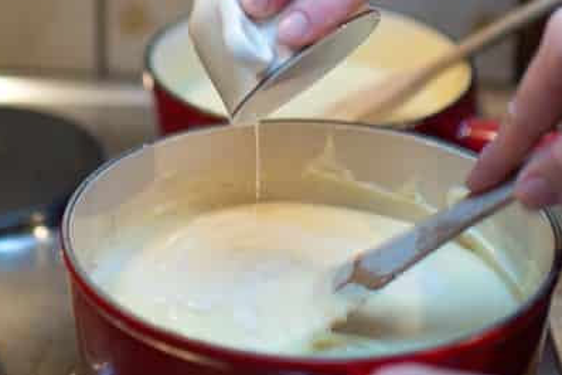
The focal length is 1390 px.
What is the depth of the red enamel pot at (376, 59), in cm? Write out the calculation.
Endpoints: (143, 70), (476, 81)
True span ≈ 25.2 cm
Span in the image = √((476 − 143)² + (81 − 70)²) = 333 px
Distance = focal length × true span / span in the image = 1390 × 25.2 / 333 = 105.2 cm
